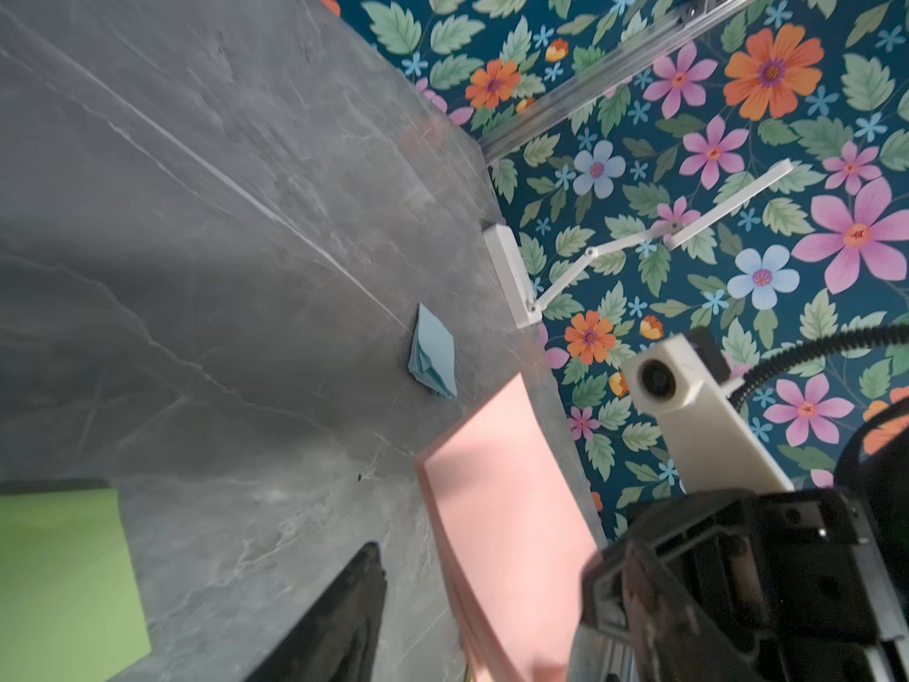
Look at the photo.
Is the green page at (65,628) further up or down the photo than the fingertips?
down
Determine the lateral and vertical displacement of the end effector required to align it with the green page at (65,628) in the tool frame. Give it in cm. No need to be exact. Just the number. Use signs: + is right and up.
(-14, -4)
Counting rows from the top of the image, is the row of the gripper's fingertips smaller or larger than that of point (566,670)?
smaller
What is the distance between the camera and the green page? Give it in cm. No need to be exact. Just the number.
12
